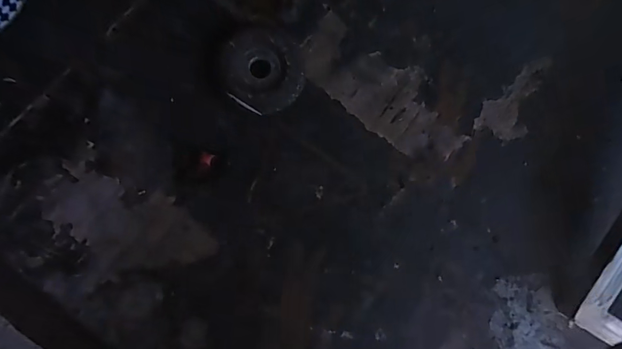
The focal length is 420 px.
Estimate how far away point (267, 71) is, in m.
0.325
